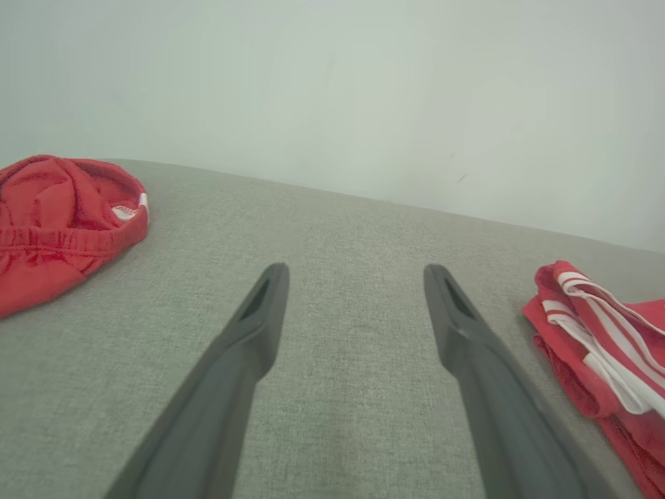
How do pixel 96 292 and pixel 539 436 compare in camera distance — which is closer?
pixel 539 436

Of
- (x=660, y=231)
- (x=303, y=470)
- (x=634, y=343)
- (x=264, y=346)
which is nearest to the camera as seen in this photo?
(x=264, y=346)

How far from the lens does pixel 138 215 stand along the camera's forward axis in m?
0.264

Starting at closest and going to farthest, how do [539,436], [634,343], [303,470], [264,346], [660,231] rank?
[539,436]
[264,346]
[303,470]
[634,343]
[660,231]

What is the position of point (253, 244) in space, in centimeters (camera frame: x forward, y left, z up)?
(28.4, 6.6, 0.4)

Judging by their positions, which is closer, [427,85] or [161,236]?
[161,236]

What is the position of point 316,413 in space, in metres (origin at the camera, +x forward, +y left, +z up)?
(0.172, 0.008, -0.086)

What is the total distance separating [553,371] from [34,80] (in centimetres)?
77.2

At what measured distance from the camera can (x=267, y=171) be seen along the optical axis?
0.596 m

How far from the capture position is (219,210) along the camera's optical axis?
1.083 ft

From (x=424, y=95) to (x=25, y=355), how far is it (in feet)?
1.845

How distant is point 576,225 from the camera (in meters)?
0.640

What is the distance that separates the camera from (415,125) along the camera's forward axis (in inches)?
21.88

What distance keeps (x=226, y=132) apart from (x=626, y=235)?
2.620 feet

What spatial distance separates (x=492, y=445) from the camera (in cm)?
6.3

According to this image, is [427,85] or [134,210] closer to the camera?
[134,210]

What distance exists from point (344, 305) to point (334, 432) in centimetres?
8.8

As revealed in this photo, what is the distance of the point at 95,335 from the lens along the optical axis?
0.192 meters

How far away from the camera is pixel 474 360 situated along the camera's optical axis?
0.073 m

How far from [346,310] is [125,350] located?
134mm

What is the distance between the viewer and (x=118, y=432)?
0.153 m

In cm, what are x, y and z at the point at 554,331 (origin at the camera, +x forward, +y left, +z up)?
(22.4, -15.6, -5.8)

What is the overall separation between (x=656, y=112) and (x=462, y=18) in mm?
384
